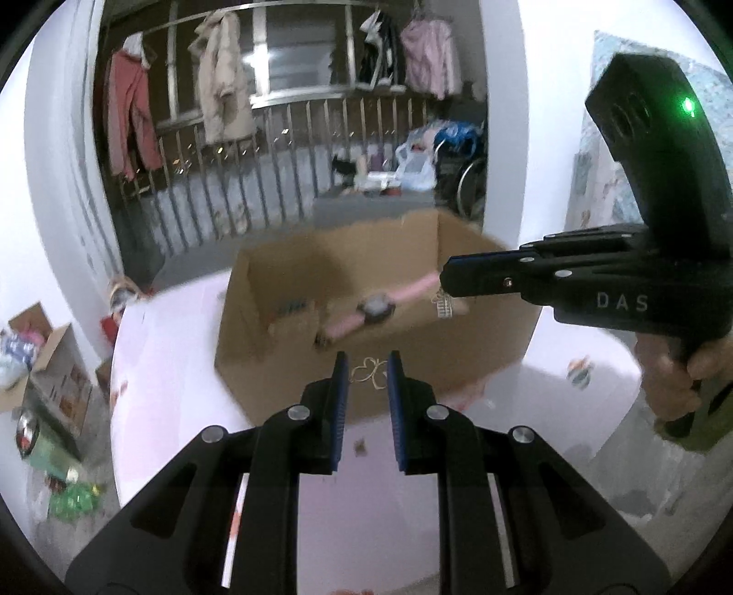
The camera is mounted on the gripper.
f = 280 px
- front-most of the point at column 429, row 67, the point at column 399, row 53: The point at column 399, row 53
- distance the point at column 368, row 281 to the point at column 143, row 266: 6 ft
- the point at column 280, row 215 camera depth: 7 ft
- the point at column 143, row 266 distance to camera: 5 ft
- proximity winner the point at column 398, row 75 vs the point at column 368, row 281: The point at column 368, row 281
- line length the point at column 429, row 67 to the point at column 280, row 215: 6 ft
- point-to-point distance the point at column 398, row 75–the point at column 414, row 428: 7 ft
